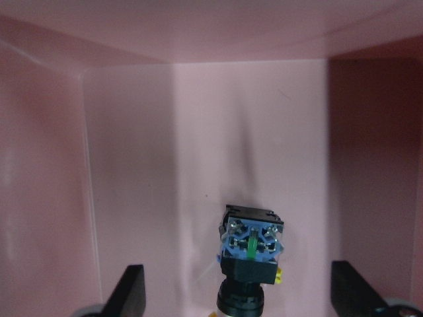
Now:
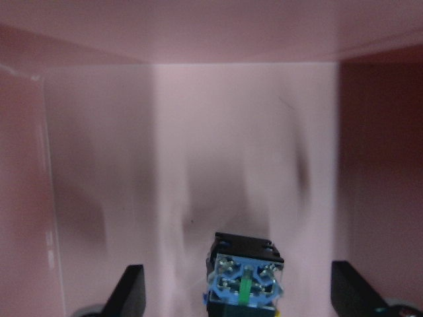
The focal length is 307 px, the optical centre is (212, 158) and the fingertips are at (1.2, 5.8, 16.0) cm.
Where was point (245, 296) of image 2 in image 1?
[252, 253]
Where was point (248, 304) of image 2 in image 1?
[255, 259]
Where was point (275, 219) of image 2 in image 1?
[276, 194]
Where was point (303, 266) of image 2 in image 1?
[301, 233]
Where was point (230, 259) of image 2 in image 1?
[239, 222]
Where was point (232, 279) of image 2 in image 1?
[241, 238]
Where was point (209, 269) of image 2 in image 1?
[222, 231]
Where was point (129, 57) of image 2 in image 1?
[153, 58]
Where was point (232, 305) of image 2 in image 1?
[242, 260]
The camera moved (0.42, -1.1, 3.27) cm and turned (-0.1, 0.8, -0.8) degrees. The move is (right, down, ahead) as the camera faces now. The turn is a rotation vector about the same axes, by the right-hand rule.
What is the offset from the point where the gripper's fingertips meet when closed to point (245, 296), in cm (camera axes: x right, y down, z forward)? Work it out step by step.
Same point in image 1: (252, 253)
Lens distortion: small
Without the rotation = (252, 253) rotated by (0.1, -0.8, 0.8) degrees = (246, 253)
Parallax in y = 253 − 296 = -43 px
Pixels from centre = 253 − 158 = 95 px
Depth = (focal length × move down − pixels from centre × move ahead) / parallax = (307 × (-1.1) − 95 × 3.27) / (-43) = (-337.7 − 310.65) / (-43) = -648.35 / (-43) = 15.1 cm
Right of the camera = (x − centre x) × depth / focal length = (245 − 212) × 15.1 / 307 = 1.6 cm
Down from the camera = (y − centre y) × depth / focal length = (296 − 158) × 15.1 / 307 = 6.8 cm
From the fingertips = (right, down, depth) − fingertips = (1.6, 6.8, 15.1) − (1.2, 5.8, 16.0) = (0.4, 1.0, -0.9) cm
Between the fingers? yes
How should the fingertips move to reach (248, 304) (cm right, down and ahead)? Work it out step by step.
Same point in image 1: (255, 259)
Lens distortion: small
Without the rotation = (255, 259) rotated by (0.1, -0.8, 0.8) degrees = (249, 259)
Parallax in y = 259 − 304 = -45 px
Pixels from centre = 259 − 158 = 101 px
Depth = (focal length × move down − pixels from centre × move ahead) / parallax = (307 × (-1.1) − 101 × 3.27) / (-45) = (-337.7 − 330.27) / (-45) = -667.97 / (-45) = 14.8 cm
Right of the camera = (x − centre x) × depth / focal length = (248 − 212) × 14.8 / 307 = 1.7 cm
Down from the camera = (y − centre y) × depth / focal length = (304 − 158) × 14.8 / 307 = 7.0 cm
From the fingertips = (right, down, depth) − fingertips = (1.7, 7.0, 14.8) − (1.2, 5.8, 16.0) = (0.5, 1.2, -1.2) cm
Between the fingers? maybe
